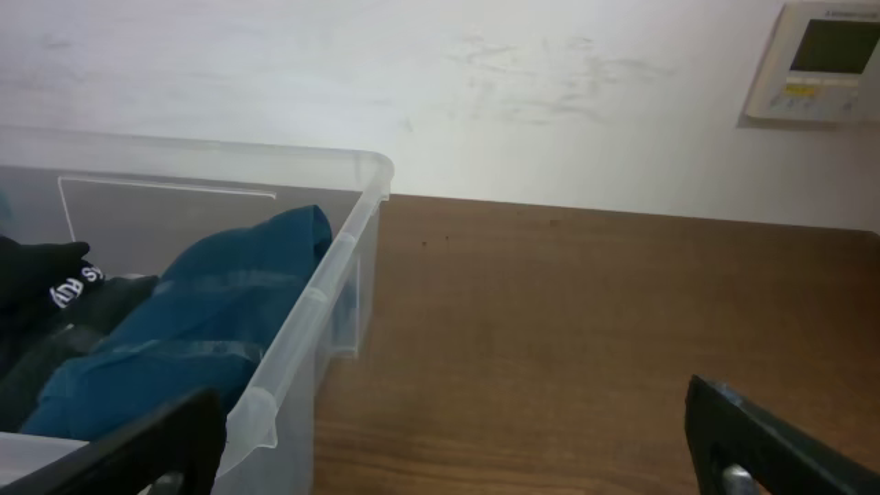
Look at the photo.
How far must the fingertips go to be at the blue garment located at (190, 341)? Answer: 211 millimeters
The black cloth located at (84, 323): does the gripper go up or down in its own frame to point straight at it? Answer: down
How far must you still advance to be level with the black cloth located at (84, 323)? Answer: 173 millimeters
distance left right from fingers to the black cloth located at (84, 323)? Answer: 236 millimeters to the left
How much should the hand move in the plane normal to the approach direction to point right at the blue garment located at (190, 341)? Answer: 140 millimeters to the left; 83 millimeters down
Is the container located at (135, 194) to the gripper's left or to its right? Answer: left
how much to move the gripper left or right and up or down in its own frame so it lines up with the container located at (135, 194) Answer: 258 millimeters to the left; 46 millimeters down
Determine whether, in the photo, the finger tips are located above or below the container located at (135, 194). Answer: below
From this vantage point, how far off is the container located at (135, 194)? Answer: 377 millimeters
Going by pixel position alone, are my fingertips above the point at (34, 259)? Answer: no
